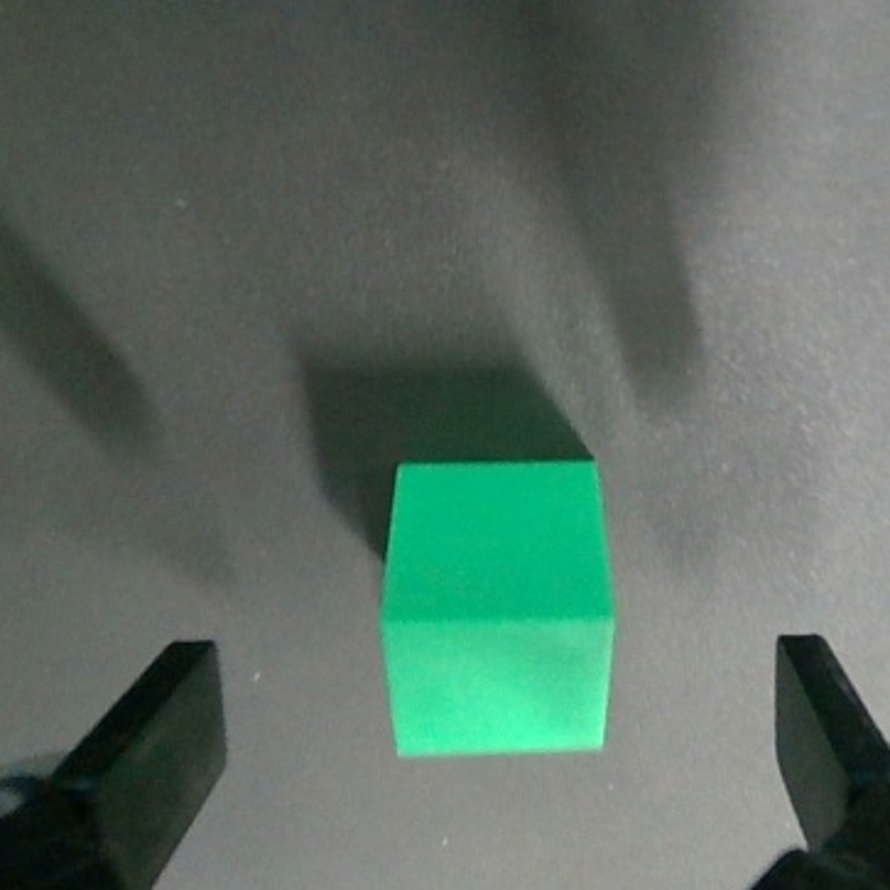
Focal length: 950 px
Checking: how far is the green cube from my camera right now in cm?
14.1 centimetres
Find how much the green cube is above or below the end effector axis, per the wrist camera. [cm]
up: 2.3 centimetres
